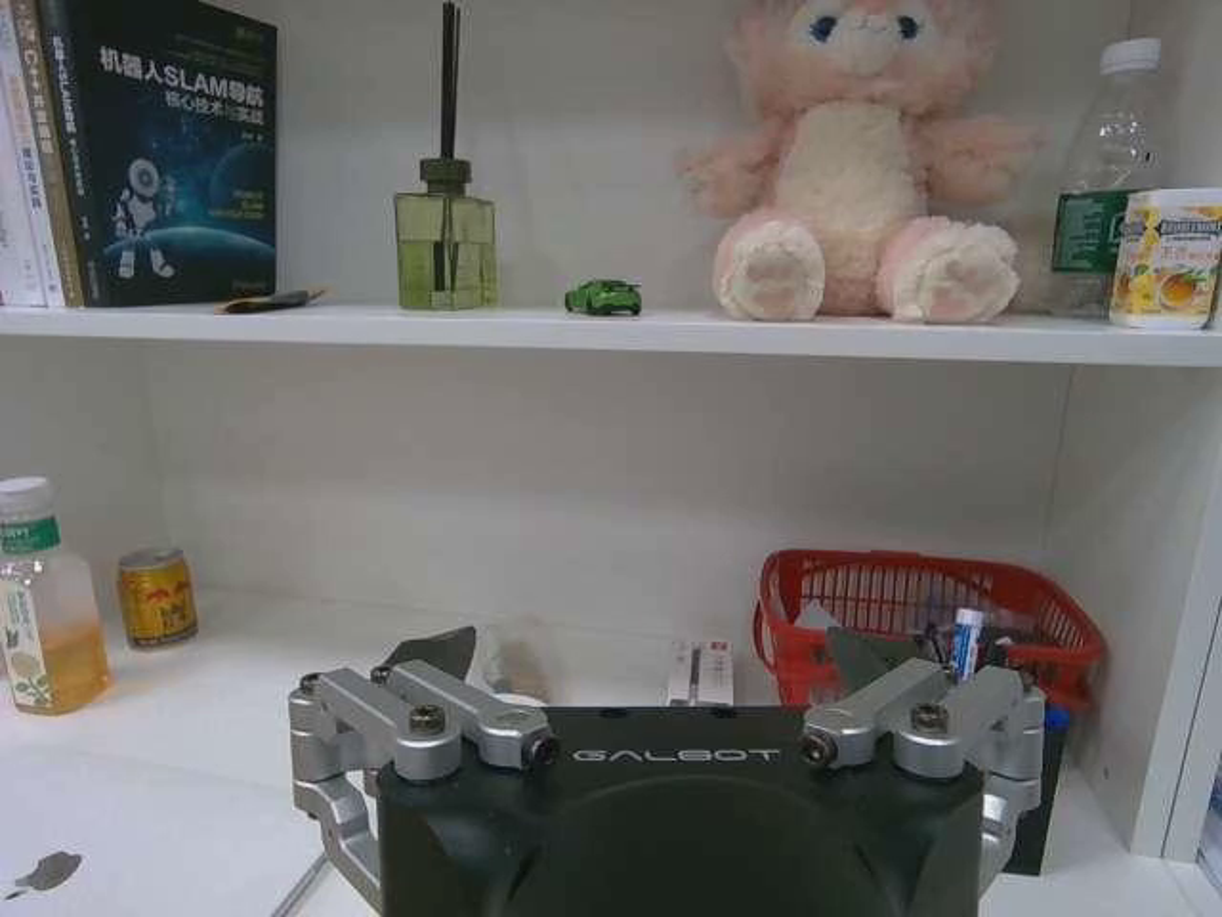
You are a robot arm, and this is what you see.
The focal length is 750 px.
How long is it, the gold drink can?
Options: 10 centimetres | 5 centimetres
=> 10 centimetres
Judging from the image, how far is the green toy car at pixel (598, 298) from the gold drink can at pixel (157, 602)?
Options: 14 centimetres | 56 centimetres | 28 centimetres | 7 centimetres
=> 56 centimetres
